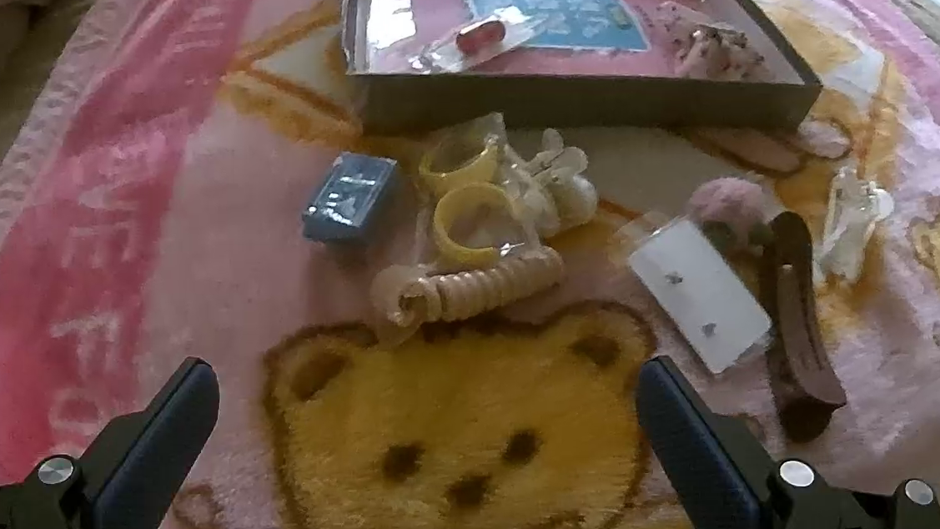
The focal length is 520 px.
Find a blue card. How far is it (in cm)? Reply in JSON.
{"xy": [554, 18], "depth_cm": 33.5}
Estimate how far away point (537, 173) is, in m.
0.219
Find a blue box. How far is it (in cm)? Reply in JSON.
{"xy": [350, 195], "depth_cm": 21.4}
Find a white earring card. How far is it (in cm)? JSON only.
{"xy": [701, 299], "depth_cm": 19.1}
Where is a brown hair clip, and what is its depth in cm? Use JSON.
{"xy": [800, 324], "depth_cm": 17.7}
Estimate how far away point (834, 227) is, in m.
0.210
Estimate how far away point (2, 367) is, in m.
0.178
